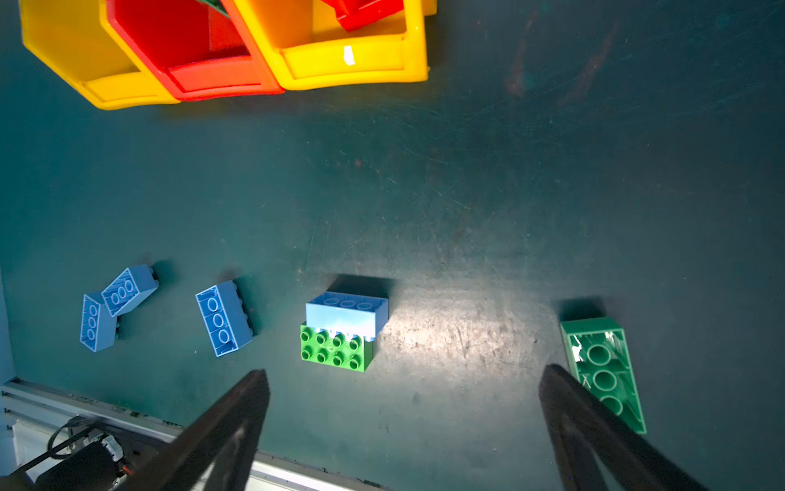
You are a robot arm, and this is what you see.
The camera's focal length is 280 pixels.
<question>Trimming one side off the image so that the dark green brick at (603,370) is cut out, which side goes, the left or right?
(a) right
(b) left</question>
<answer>a</answer>
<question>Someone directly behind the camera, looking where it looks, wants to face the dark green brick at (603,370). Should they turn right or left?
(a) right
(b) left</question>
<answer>a</answer>
